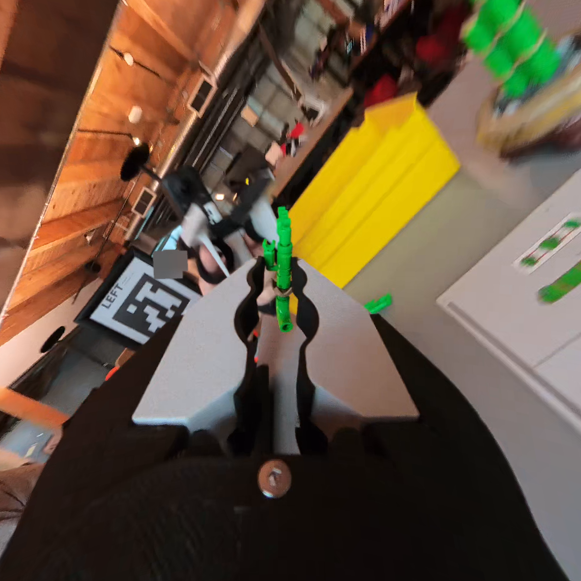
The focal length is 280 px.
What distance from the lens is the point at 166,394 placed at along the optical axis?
0.225 ft

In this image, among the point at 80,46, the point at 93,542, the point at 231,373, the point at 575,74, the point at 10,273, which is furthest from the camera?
the point at 10,273

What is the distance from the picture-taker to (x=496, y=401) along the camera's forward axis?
0.177 m

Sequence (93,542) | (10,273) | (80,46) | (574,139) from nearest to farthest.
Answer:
(93,542) < (574,139) < (80,46) < (10,273)

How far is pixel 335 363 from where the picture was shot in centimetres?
7.8

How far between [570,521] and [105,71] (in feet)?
18.135

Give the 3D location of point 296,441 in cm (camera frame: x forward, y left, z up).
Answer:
(30.9, -0.6, -16.3)

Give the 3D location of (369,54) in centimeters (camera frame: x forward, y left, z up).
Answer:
(373.7, -106.0, 318.3)

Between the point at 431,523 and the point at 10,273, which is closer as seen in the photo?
the point at 431,523

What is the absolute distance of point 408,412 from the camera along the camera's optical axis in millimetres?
67

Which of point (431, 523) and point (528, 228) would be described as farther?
point (528, 228)

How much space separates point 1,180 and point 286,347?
136.57 inches

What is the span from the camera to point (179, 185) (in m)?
0.310

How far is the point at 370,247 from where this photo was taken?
0.388m

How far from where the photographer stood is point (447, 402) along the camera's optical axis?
0.069 meters

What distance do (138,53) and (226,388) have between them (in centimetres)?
596.6

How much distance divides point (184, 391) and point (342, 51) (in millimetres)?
6194

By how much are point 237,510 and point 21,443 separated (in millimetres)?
6220

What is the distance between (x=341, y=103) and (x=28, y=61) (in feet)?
8.267

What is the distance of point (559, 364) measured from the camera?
0.161 meters

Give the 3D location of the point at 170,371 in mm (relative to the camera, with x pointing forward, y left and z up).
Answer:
(74, 32, -21)

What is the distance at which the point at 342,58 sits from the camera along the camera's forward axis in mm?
4841

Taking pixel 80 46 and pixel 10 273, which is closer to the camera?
pixel 80 46
